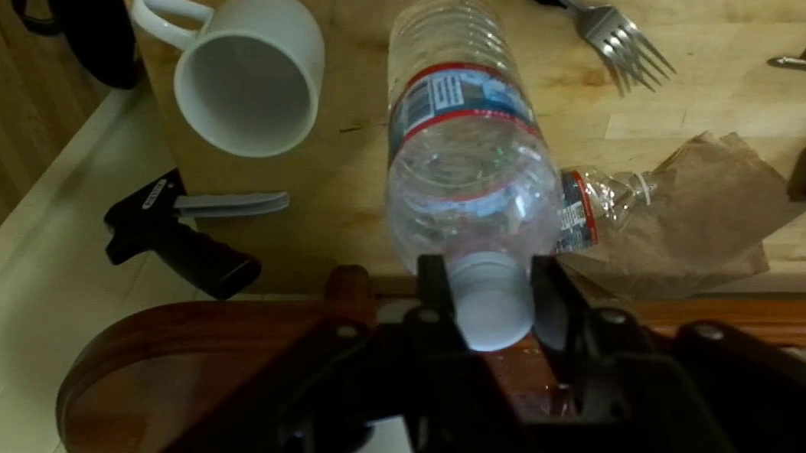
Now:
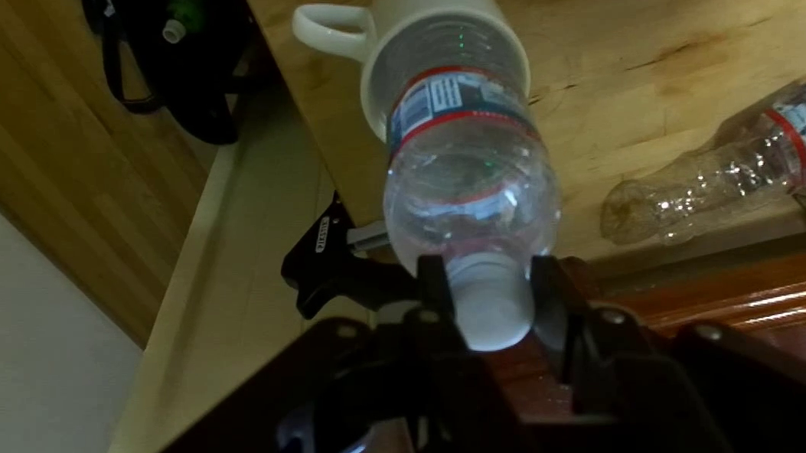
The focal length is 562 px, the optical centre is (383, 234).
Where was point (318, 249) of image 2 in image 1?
[144, 206]
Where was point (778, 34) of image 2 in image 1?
[550, 128]
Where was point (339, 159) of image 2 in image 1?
[179, 131]
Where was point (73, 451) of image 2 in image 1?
out of view
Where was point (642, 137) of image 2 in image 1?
hidden
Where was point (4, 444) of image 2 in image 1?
out of view
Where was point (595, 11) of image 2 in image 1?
hidden
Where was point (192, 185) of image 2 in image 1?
[84, 119]
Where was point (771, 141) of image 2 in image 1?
hidden
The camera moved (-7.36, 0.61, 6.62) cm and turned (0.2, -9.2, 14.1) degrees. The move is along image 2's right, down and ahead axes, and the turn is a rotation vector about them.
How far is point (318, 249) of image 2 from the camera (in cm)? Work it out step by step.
Same point in image 1: (144, 206)
Lens distortion: small
Corrected for the turn = (144, 206) rotated by (-0.2, 9.2, -14.1) degrees = (244, 255)
Disparity in x = 244 − 318 = -74 px
Pixels from centre = 244 − 383 = -139 px
Depth = (focal length × move right − pixels from centre × move ahead) / disparity = (562 × (-7.36) − (-139) × 6.62) / (-74) = (-4136.32 − (-920.18)) / (-74) = -3216.14 / (-74) = 43.5 cm
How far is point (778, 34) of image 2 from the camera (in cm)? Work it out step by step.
Same point in image 1: (550, 128)
Lens distortion: small
Corrected for the turn = (550, 128) rotated by (-0.2, 9.2, -14.1) degrees = (619, 73)
Disparity in x = 619 − 778 = -159 px
Pixels from centre = 619 − 383 = 236 px
Depth = (focal length × move right − pixels from centre × move ahead) / disparity = (562 × (-7.36) − 236 × 6.62) / (-159) = (-4136.32 − 1562.32) / (-159) = -5698.64 / (-159) = 35.8 cm
